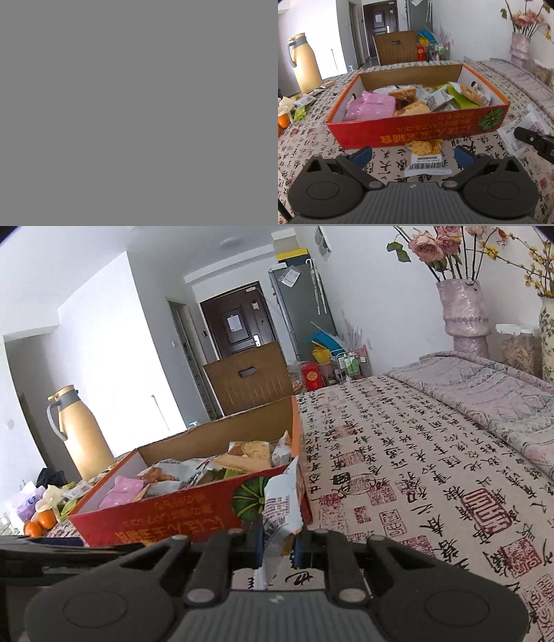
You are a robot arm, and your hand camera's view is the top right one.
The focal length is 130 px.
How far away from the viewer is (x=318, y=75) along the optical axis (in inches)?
19.75

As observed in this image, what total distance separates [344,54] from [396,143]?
2.822m

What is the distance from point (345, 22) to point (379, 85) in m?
3.018

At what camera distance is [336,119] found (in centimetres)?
20.4

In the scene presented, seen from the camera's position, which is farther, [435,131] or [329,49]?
[329,49]

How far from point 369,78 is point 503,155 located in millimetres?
389

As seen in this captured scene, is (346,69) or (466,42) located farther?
(346,69)

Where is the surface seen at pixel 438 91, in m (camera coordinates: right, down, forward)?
(0.052, -0.052, 0.270)

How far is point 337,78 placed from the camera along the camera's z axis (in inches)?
22.71

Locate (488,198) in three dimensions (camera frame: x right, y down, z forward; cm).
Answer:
(3.4, 3.8, 4.2)

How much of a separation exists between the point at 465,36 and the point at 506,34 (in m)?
0.727

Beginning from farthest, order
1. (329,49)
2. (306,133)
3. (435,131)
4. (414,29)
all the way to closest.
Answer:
(414,29) > (329,49) > (306,133) > (435,131)

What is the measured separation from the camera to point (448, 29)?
1.693 metres

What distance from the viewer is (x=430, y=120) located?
186mm

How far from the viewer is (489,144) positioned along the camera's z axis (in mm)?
207

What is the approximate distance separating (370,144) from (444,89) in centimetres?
18.7

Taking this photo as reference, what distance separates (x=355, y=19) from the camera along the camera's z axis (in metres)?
2.721

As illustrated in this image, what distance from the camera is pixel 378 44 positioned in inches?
38.30

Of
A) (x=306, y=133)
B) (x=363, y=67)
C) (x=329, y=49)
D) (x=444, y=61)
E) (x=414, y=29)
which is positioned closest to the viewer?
(x=306, y=133)

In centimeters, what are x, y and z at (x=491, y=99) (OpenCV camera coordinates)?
(16.7, -3.5, 24.2)

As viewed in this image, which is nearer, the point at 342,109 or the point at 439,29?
the point at 342,109

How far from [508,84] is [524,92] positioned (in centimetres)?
7.5

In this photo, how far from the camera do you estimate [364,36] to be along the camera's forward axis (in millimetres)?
3498
